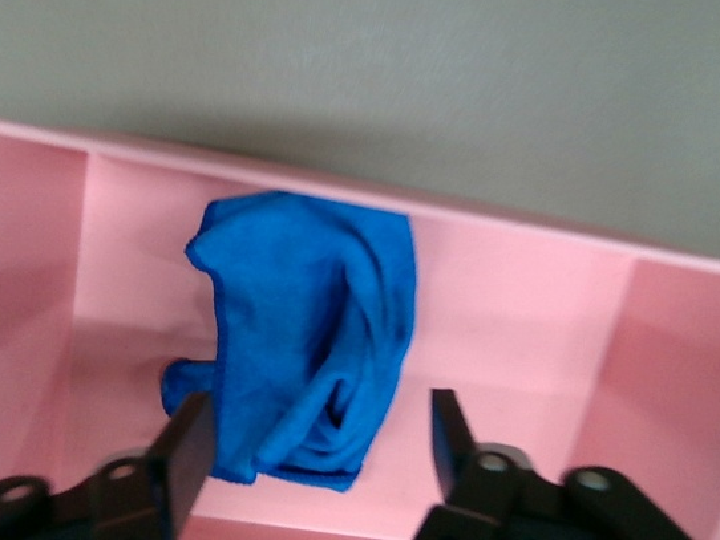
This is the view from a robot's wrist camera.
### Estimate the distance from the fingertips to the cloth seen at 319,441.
10.7 centimeters

